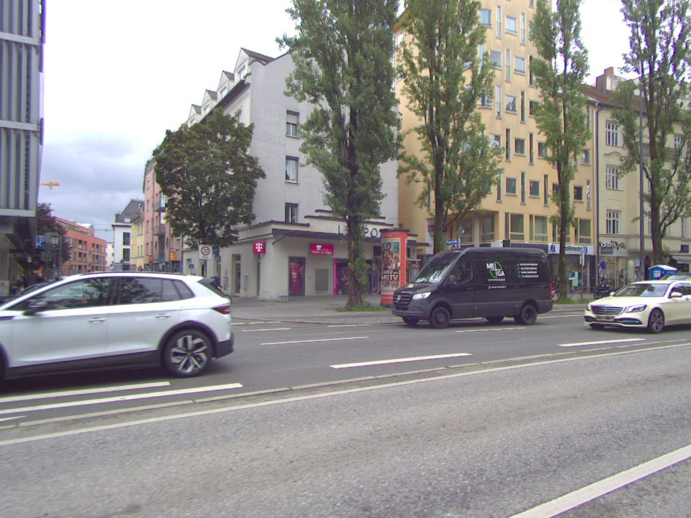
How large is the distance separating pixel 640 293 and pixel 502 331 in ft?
16.7

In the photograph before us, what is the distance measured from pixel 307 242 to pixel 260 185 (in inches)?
223

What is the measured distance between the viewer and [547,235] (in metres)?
36.1

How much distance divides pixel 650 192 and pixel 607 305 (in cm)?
2400

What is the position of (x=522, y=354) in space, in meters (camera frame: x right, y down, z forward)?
(3.15, 1.62, 7.95)

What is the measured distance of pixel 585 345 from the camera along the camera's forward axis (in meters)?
9.38

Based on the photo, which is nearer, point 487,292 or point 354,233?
point 487,292

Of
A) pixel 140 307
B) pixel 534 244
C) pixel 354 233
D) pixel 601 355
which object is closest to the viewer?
pixel 140 307

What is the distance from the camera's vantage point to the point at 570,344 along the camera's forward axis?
32.5 ft

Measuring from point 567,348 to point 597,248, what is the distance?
113ft

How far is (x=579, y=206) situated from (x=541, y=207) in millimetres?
4412

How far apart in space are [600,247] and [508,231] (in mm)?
9655

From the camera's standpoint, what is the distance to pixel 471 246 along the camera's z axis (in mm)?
36313

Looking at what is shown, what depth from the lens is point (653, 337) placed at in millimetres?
10345

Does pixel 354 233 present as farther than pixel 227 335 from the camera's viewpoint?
Yes

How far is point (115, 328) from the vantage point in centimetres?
619

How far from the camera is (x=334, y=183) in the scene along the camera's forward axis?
2116 centimetres

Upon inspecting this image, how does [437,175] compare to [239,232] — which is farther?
[239,232]

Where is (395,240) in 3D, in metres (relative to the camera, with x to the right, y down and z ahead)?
(2.56, -0.92, 22.81)

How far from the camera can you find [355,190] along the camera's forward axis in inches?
818

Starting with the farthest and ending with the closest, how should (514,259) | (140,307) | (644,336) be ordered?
(514,259), (644,336), (140,307)

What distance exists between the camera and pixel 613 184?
40.1 meters

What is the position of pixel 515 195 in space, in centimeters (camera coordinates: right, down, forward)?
(1319, -476, 3478)
